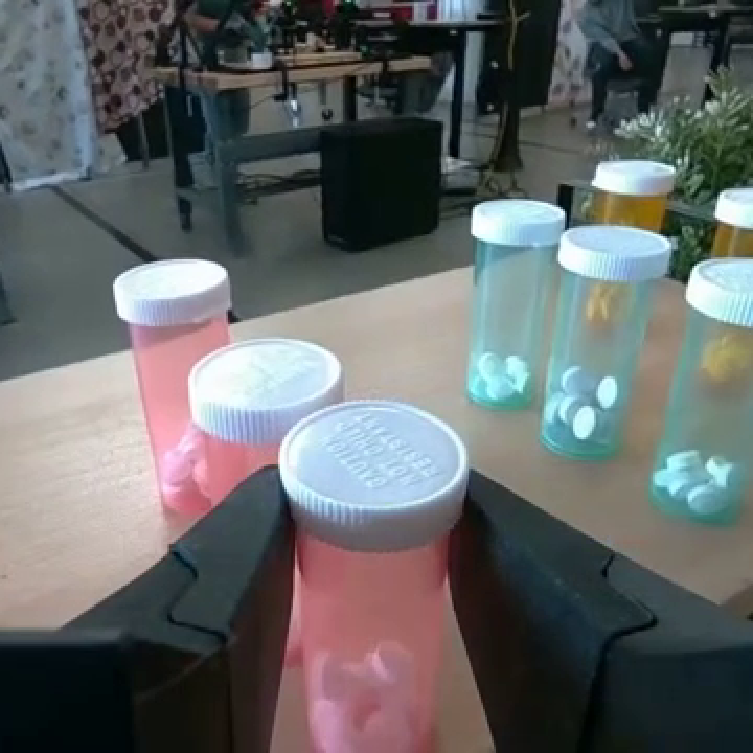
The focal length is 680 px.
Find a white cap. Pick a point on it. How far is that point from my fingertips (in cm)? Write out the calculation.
Where the fingertips would meet: pixel (380, 500), depth ≈ 11.0 cm
White cap: pixel (371, 452), depth ≈ 9.7 cm
Ahead = object depth − fingertip depth = 9.7 − 11.0 = -1.3 cm
Right of the fingertips ≈ -0.2 cm
Down from the fingertips ≈ -0.9 cm
Distance = √(ahead² + right² + down²) = √((-1.3)² + (-0.2)² + (-0.9)²) = 1.6 cm
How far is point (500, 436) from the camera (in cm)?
21.3
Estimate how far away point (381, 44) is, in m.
3.712
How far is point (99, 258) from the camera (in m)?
3.389
